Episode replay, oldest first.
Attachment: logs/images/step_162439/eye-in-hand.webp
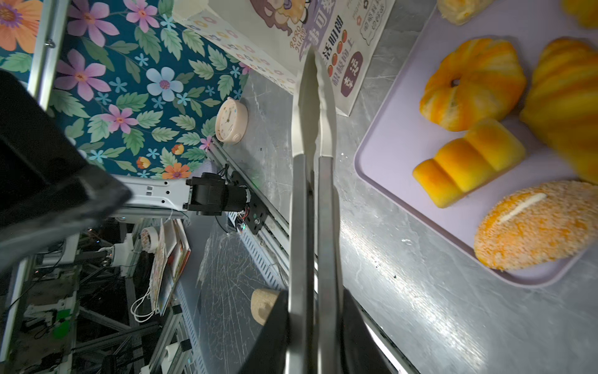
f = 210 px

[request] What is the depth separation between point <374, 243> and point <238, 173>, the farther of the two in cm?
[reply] 27.1 cm
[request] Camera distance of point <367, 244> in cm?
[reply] 34.3 cm
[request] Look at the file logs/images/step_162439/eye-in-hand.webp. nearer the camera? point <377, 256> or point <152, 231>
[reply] point <377, 256>
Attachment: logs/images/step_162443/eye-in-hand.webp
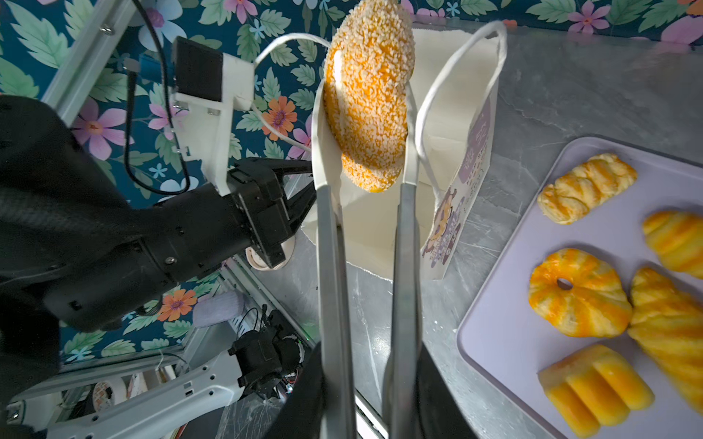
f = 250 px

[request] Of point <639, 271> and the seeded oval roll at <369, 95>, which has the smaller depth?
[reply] the seeded oval roll at <369, 95>
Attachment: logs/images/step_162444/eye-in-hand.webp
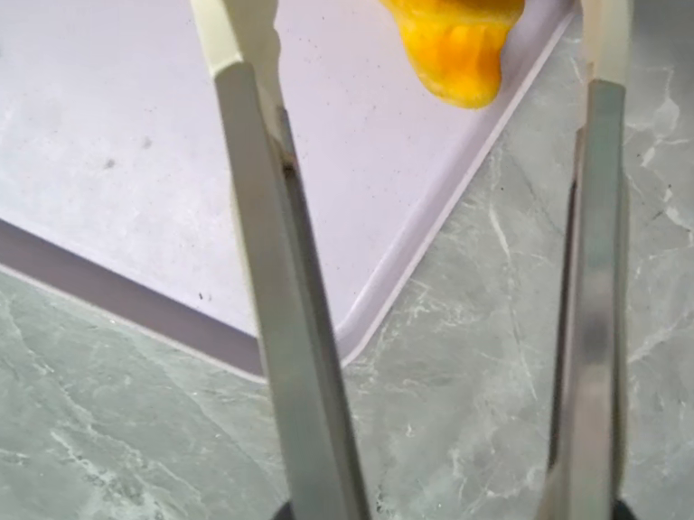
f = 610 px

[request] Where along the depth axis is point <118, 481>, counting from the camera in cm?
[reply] 28.6 cm
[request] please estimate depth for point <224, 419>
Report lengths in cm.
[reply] 27.3 cm
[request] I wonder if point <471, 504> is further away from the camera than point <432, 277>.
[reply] yep
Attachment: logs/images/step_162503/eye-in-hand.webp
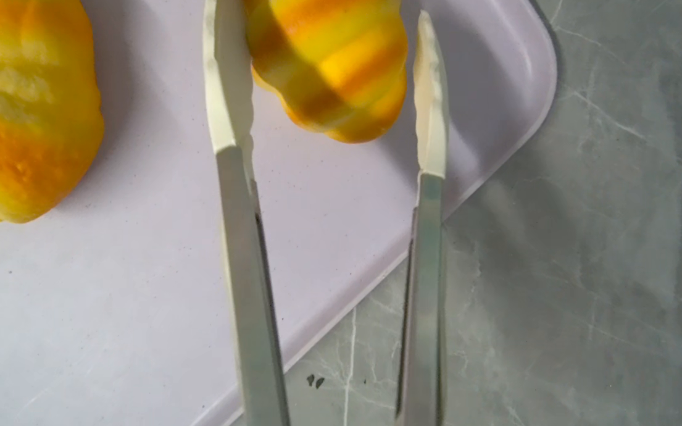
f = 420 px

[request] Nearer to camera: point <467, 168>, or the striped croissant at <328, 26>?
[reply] the striped croissant at <328, 26>
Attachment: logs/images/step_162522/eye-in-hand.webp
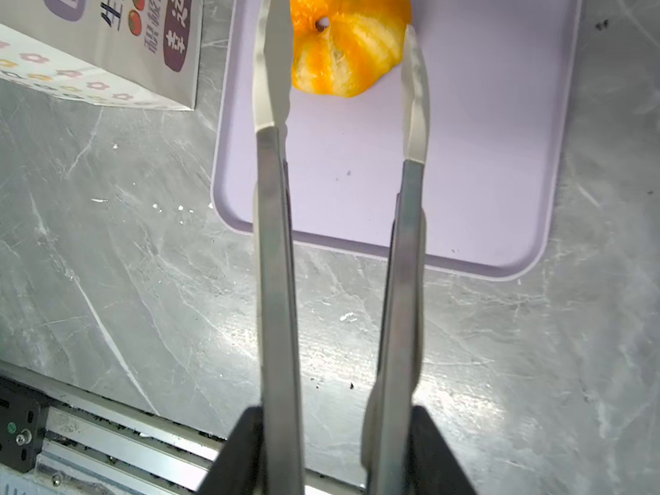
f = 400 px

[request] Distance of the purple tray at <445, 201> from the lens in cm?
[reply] 30.5 cm
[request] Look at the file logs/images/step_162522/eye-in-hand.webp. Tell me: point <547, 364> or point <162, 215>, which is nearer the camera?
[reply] point <547, 364>
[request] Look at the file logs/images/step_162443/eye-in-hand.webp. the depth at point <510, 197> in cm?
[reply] 42.0 cm
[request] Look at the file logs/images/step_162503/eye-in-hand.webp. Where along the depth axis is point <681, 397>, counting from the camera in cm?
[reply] 24.7 cm
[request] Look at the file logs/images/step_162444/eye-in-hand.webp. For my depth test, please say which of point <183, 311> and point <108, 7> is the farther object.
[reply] point <183, 311>
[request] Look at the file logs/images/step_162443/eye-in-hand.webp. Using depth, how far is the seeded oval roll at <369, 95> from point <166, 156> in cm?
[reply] 51.9 cm
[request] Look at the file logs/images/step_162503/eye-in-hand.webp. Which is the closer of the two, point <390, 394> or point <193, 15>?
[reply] point <193, 15>
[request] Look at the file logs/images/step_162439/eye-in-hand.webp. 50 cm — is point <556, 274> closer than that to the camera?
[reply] yep
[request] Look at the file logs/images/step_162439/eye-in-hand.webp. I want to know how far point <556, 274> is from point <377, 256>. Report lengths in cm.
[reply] 18.9 cm
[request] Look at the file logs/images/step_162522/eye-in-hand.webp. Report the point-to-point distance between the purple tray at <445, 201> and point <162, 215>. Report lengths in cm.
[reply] 25.5 cm
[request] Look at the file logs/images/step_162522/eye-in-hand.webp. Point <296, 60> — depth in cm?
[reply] 29.3 cm
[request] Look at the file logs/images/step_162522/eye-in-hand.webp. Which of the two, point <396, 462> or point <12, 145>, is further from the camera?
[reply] point <12, 145>
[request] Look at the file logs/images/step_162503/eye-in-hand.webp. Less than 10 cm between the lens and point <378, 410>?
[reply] nope
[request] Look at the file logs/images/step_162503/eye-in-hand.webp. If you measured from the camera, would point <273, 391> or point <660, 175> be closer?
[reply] point <273, 391>
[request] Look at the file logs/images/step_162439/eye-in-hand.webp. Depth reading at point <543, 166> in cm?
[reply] 22.9 cm
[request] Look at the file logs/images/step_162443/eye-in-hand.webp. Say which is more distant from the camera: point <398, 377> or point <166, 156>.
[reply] point <166, 156>
